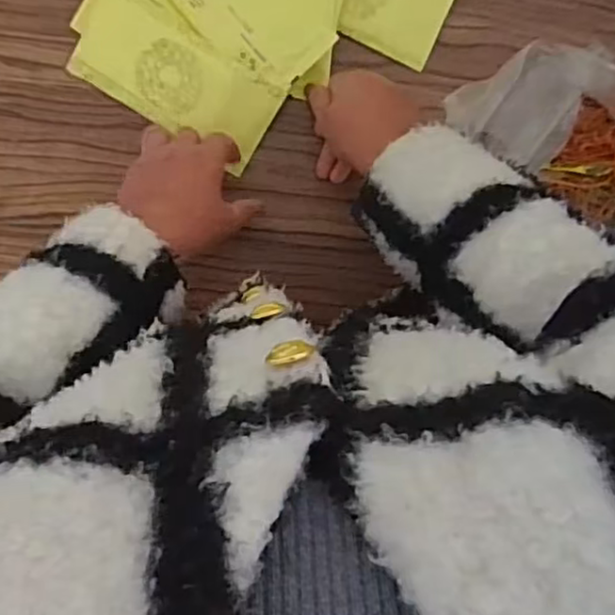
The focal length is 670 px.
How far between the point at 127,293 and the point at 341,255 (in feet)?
0.817

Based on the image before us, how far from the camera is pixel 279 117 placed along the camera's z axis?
60.1 centimetres

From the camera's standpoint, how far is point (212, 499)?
0.679 ft

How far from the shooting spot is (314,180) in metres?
0.602

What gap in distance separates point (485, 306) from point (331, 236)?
25.9 cm

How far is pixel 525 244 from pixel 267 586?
252 millimetres

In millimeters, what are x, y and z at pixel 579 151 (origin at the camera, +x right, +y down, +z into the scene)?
(238, -137, 588)

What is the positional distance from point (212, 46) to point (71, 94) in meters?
0.136

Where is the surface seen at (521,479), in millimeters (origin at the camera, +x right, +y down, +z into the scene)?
(66, 53, 206)

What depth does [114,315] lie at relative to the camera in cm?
41.6

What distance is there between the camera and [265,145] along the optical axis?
0.603 m

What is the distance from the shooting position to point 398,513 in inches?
8.09

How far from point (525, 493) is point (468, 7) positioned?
51.2 centimetres

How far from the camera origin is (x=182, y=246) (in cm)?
48.6

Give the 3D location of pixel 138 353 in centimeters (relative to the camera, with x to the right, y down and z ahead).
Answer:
(-8.2, 2.2, 32.2)

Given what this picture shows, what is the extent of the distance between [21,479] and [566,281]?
27.3cm

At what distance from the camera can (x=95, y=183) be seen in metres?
0.595

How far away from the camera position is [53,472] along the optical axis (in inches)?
8.68
